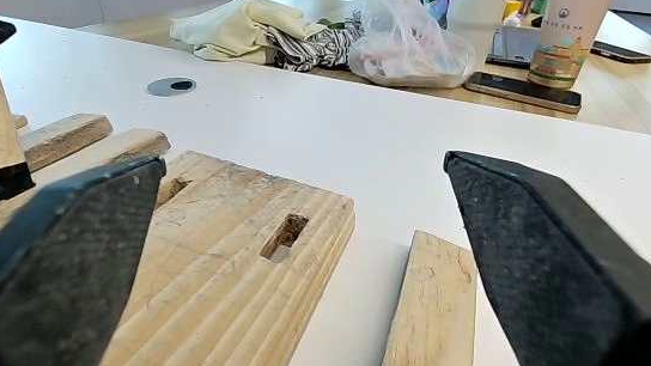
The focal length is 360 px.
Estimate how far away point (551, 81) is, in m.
0.54
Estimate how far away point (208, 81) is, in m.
0.49
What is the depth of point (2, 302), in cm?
4.9
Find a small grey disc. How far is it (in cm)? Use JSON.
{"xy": [168, 86], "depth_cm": 46.9}
